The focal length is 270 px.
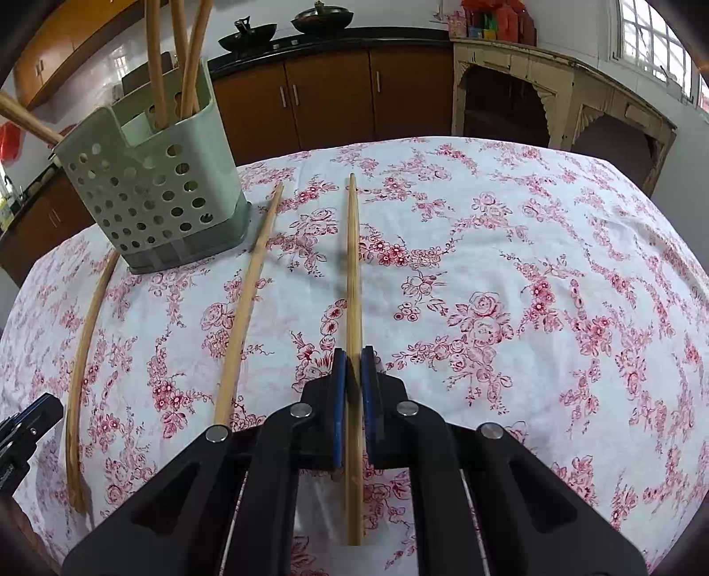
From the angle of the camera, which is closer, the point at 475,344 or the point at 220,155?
the point at 475,344

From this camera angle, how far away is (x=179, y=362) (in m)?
0.137

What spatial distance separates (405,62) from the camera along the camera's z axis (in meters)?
0.930

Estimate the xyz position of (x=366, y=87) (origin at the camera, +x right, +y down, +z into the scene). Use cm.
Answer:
(5.6, -93.4, 102.4)

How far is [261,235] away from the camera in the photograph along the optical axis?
0.200 metres

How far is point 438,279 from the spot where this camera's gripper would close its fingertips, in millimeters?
72

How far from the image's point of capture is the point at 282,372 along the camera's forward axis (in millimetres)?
131

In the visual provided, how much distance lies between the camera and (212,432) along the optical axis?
0.065 metres

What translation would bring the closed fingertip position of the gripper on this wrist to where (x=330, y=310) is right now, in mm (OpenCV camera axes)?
(-14, -24, 24)

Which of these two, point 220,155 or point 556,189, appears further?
point 556,189

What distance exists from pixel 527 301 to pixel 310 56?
4.232 ft

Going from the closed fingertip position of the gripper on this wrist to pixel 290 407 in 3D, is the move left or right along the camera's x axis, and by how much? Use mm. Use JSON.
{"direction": "left", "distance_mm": 21}

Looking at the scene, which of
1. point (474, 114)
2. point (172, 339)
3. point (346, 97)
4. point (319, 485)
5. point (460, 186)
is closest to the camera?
point (319, 485)

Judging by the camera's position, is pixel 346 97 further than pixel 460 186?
Yes

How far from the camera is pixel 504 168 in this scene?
0.831 ft

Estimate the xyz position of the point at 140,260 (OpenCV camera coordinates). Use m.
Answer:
(-0.186, -0.024, 0.183)

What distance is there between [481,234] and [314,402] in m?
0.166

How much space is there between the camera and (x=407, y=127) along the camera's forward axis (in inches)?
47.90

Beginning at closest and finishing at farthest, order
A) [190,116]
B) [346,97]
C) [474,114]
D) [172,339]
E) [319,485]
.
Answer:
1. [319,485]
2. [190,116]
3. [172,339]
4. [474,114]
5. [346,97]

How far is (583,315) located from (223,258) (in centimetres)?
26.1

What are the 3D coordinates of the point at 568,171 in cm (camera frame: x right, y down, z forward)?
(29.2, -15.9, 26.1)

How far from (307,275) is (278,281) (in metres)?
0.019

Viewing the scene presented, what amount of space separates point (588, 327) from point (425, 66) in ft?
4.461

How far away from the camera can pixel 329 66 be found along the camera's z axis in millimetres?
921

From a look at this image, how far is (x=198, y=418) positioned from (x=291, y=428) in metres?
0.084

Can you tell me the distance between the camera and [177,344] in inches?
5.69

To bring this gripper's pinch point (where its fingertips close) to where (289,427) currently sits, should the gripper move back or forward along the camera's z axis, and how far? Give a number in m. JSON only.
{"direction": "back", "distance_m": 0.059}
